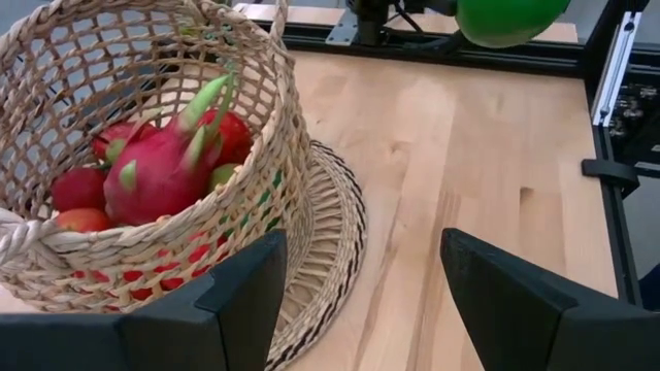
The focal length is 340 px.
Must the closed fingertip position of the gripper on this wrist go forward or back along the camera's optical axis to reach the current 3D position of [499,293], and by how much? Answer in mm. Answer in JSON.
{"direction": "back", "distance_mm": 35}

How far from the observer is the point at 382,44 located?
0.61 meters

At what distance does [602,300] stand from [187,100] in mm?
502

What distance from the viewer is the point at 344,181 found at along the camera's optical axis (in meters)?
0.44

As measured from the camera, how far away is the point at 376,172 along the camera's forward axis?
1.484ft

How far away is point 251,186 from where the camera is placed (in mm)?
231

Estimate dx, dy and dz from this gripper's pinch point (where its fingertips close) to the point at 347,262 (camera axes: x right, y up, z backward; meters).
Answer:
(0.006, -0.062, -0.259)

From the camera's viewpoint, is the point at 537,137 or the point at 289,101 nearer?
the point at 289,101

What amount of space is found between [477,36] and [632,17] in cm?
39.9

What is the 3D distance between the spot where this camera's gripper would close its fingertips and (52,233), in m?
0.18

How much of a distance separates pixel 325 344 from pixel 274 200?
15.9 cm

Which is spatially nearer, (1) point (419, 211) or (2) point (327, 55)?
(1) point (419, 211)

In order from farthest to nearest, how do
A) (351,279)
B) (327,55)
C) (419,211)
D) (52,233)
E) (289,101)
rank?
(327,55)
(419,211)
(351,279)
(289,101)
(52,233)

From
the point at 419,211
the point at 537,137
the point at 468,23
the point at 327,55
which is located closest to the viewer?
the point at 468,23

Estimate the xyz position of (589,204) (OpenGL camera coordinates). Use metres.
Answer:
(0.304, -0.019, -0.391)

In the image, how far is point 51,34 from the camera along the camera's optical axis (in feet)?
1.01

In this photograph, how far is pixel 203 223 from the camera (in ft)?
0.70

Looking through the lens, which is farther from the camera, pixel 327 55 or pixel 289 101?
pixel 327 55

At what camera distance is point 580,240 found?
365 mm

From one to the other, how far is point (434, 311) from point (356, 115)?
313 mm

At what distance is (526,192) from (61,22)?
52.4cm

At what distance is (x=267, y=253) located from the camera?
86mm

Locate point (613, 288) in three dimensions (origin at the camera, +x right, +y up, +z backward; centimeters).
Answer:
(28.1, -10.0, -33.1)

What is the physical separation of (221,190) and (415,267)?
0.783ft

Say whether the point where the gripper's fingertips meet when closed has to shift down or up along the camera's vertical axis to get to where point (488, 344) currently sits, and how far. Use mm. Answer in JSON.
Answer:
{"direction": "down", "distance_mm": 19}

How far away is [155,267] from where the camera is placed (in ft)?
0.69

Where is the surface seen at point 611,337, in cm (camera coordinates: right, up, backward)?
(4.1, -2.2, -4.8)
